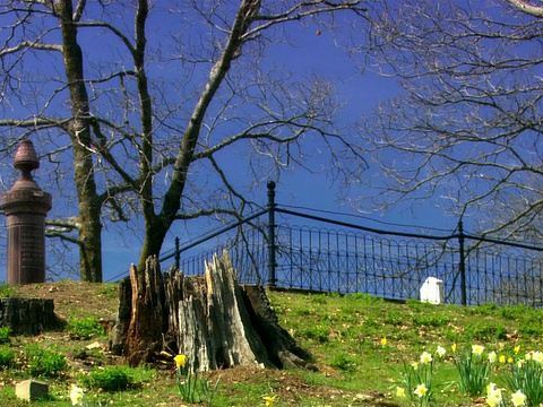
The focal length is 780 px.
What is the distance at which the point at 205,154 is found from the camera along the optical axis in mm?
15215

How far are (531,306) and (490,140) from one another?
3.85m

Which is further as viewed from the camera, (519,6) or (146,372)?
(519,6)

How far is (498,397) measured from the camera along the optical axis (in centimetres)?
568

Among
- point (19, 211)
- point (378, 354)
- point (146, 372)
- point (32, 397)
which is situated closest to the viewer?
point (32, 397)

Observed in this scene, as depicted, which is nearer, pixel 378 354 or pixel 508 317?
pixel 378 354

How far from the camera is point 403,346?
10.4m

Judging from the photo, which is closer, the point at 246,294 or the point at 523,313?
the point at 246,294

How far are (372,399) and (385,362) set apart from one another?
2331 millimetres

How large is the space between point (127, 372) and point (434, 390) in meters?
2.97

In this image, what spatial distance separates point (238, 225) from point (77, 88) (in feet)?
13.2

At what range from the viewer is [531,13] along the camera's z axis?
13190 millimetres

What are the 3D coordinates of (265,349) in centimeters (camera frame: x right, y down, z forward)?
(-7, 156, 830)

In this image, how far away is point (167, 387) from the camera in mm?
7166

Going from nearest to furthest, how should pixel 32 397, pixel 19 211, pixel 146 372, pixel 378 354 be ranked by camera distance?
pixel 32 397, pixel 146 372, pixel 378 354, pixel 19 211

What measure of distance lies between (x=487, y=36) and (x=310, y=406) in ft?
39.4

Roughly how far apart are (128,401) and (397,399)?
2455mm

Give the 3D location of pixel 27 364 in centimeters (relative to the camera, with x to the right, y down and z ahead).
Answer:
(-253, 168, 803)

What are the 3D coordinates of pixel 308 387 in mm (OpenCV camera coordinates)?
(345, 1727, 7323)

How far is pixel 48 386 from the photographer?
6.86m

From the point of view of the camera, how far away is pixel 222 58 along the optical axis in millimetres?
14372

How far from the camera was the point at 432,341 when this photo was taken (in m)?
10.8

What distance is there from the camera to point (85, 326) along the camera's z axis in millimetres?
9540
